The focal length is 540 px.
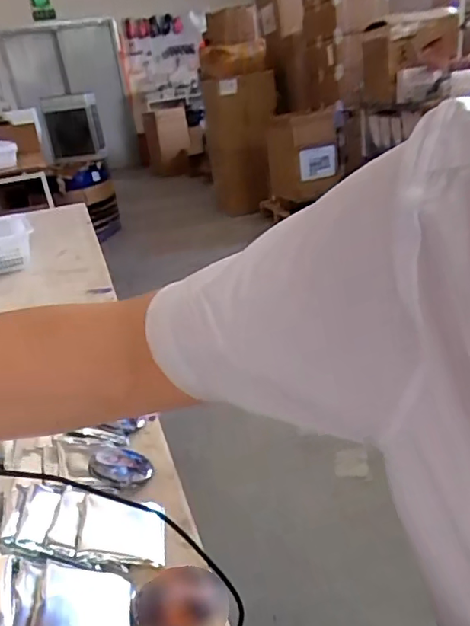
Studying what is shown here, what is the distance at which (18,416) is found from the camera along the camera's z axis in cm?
38.9

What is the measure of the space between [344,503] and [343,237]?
1.22m

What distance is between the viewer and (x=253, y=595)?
120.6 cm

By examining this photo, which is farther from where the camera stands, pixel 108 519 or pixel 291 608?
pixel 291 608

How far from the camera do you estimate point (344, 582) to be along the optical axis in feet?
4.04

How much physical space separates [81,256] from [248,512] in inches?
35.20

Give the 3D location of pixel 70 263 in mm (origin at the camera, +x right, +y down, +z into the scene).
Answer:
(-462, -129, 1568)

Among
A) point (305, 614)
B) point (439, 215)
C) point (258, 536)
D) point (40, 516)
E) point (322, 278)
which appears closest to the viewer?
point (439, 215)

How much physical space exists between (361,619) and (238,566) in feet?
1.05

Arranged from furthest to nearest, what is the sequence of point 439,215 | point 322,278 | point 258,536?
1. point 258,536
2. point 322,278
3. point 439,215

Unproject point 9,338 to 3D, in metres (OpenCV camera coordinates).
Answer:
(-0.159, 0.020, 0.386)

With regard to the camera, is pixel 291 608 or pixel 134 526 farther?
pixel 291 608

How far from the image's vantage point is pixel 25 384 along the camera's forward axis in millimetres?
387

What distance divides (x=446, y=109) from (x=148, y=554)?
0.42 metres

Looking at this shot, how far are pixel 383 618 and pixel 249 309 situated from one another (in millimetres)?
1121

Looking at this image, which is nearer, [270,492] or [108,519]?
[108,519]

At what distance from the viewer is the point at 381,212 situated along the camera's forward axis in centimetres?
28.3

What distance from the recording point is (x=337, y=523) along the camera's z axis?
52.94 inches

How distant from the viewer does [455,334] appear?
257 millimetres

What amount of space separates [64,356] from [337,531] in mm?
1152

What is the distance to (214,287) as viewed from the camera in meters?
0.35

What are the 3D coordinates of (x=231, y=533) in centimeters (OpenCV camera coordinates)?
(-0.8, 57.2, 132.0)

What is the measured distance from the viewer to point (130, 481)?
583 mm
